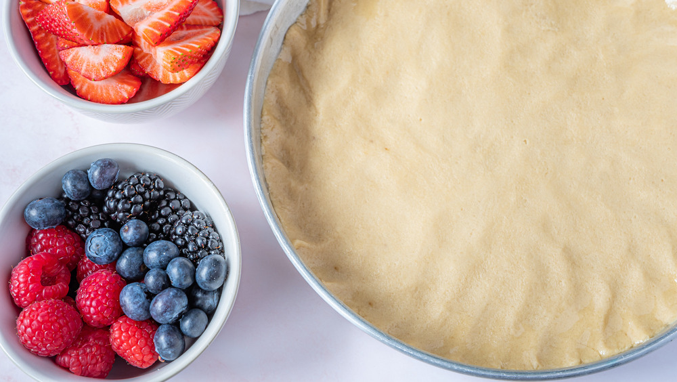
Input: teleop here, will the blueberry at (45,213) fit between the pads at 3 cm open? Answer yes or no.
Output: Yes
Input: teleop here, will the raspberry at (48,327) fit between the pads at 0.8 cm open? Answer yes or no.
Output: No
Input: teleop here, will the blackberry at (133,197) fit between the pads at 3 cm open? Answer yes or no.
Output: Yes
Input: How wide does the strawberry slice at (183,46) measure? I need it in cm.
Output: Approximately 1.5 cm.
